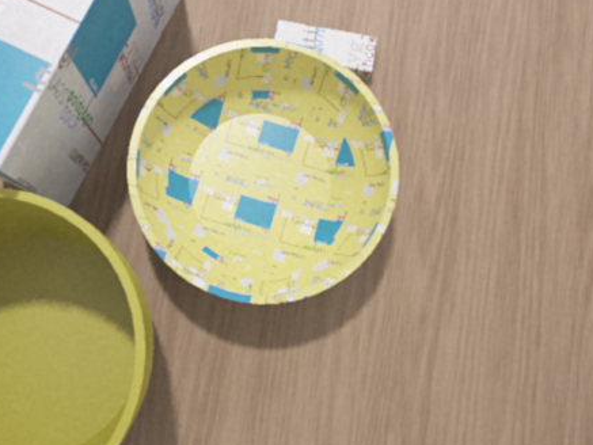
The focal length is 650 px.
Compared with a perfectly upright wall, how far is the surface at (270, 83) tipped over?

38°

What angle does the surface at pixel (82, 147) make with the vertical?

0°

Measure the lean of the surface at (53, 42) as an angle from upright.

90°

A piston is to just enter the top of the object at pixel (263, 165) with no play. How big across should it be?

0.158 m

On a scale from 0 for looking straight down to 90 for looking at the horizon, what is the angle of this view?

10°

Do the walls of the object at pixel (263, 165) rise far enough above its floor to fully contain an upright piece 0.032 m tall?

Yep

